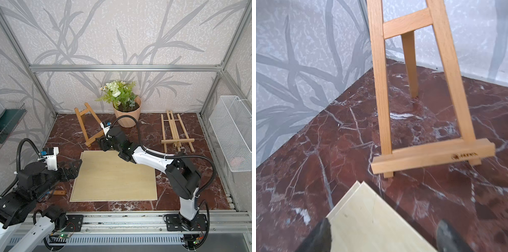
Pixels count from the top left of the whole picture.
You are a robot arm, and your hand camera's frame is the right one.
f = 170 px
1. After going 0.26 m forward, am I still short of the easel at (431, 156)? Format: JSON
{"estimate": false}
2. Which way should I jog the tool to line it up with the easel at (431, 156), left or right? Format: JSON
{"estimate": "right"}
